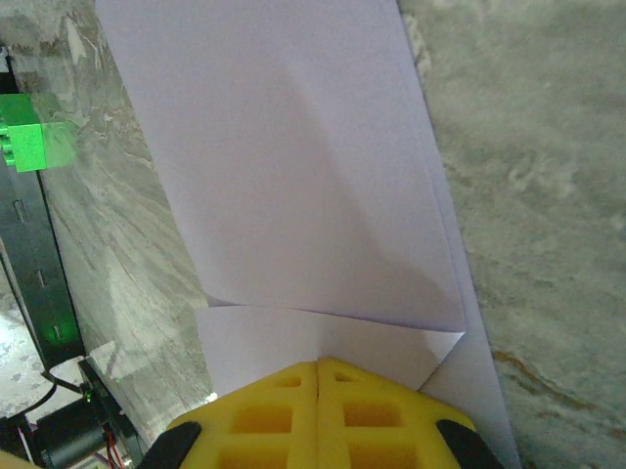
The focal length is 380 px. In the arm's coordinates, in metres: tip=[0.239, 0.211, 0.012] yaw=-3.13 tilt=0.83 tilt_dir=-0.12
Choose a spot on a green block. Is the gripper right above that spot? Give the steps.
Green block: pixel (21, 127)
Where the gripper would land: (325, 375)
Error right in the picture ~ -0.286 m
Error up in the picture ~ 0.051 m
Picture right, in the arm's axes = (cos(yaw), sin(yaw)) = (cos(-3.13), sin(-3.13)) = (-1.000, -0.012)
Picture up, in the arm's axes = (-sin(yaw), cos(yaw)) = (0.012, -1.000)
Move = error right * picture right + error up * picture up = -0.286 * (-1.000, -0.012) + 0.051 * (0.012, -1.000) = (0.287, -0.048) m
Target = tip + move = (0.239, 0.211) + (0.287, -0.048) = (0.526, 0.163) m
Length of the move = sqrt(0.287**2 + (-0.048)**2) = 0.291 m
Lined up (within 0.02 m)? 0.291 >= 0.02, so no
